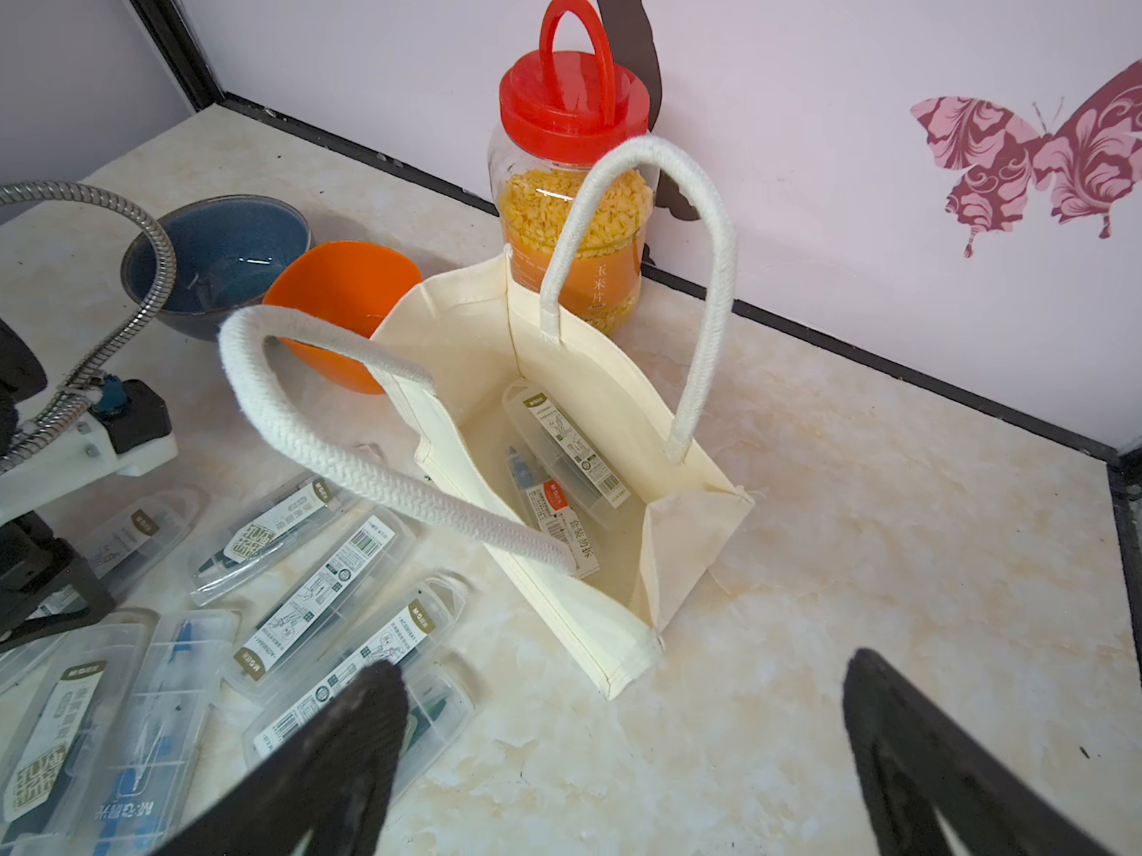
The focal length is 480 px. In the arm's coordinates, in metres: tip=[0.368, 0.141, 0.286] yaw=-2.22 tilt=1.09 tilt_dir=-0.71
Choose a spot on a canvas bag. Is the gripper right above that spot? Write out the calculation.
Canvas bag: at (594, 370)
Where the gripper would land: (584, 752)
Offset right in the picture ≈ -0.007 m (measured in the arm's xy plane; from this camera angle, the point appears right of the landing spot)
Offset up in the picture ≈ 0.202 m
Picture right, in the arm's axes = (cos(yaw), sin(yaw)) = (cos(-2.22), sin(-2.22)) = (-0.605, -0.797)
Picture up, in the arm's axes = (-sin(yaw), cos(yaw)) = (0.797, -0.605)
Move = offset right · picture right + offset up · picture up = -0.007 · (-0.605, -0.797) + 0.202 · (0.797, -0.605) = (0.165, -0.117) m
Goal = tip + move = (0.368, 0.141) + (0.165, -0.117) = (0.533, 0.024) m
Length of the move = √(0.165² + (-0.117)²) = 0.202 m
Lined up (within 0.02 m)? 0.202 ≥ 0.02, so no
